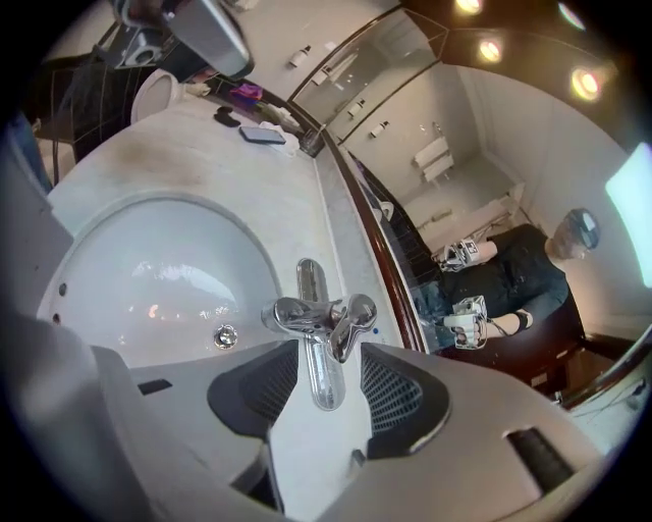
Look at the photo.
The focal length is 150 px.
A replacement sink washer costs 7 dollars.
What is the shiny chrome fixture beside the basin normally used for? It is used to turn water on and off and direct it into the basin.
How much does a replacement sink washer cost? 7 dollars
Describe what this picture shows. A wide-angle view of a bathroom sink with a chrome tap, with gripper fingers in front and a person in dark clothes reflected in a mirror.
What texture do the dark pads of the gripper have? They have a grid-like pattern of small ridges or openings.
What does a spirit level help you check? It helps you check whether a surface is perfectly horizontal or vertical.
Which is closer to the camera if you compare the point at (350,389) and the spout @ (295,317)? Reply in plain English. Comparing how far the point at (350,389) and the spout @ (295,317) are from the camera, the nearer is the spout @ (295,317).
